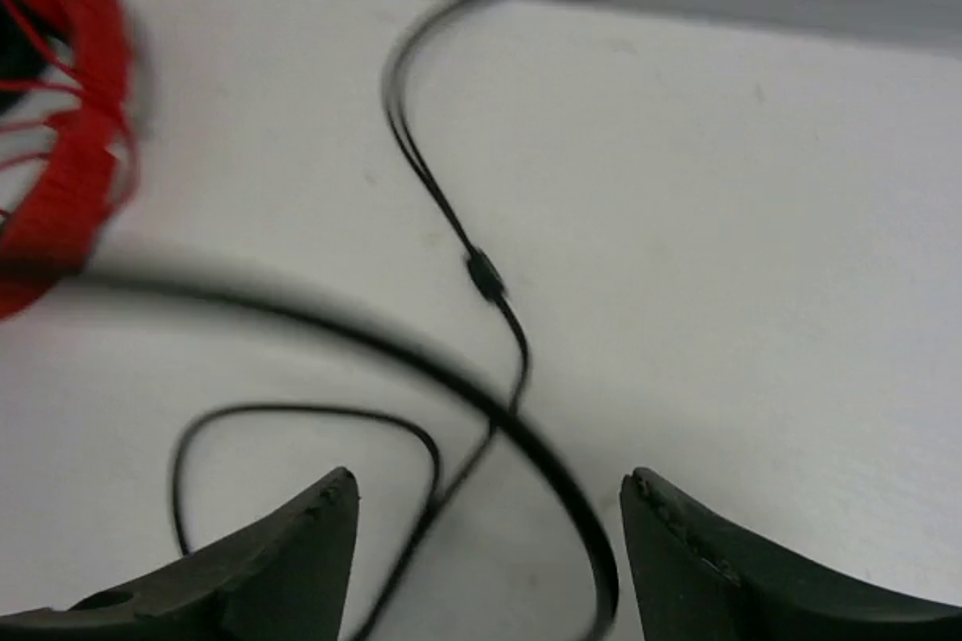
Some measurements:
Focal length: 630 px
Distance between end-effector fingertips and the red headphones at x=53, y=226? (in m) 0.25
